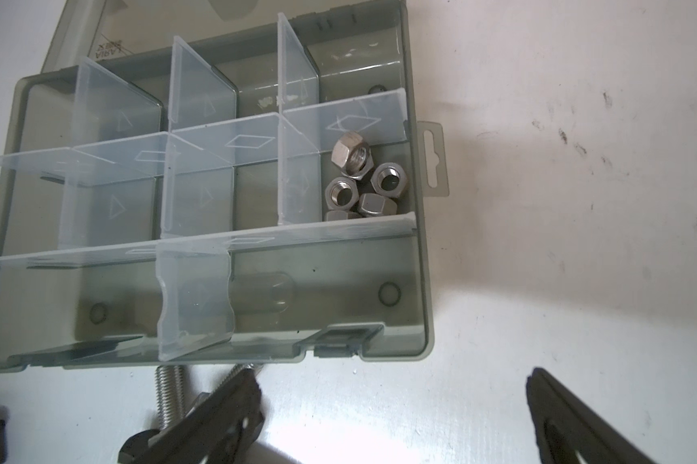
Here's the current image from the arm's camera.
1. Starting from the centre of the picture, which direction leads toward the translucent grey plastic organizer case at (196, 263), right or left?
Left.
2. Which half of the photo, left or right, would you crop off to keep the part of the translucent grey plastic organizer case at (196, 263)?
Right.
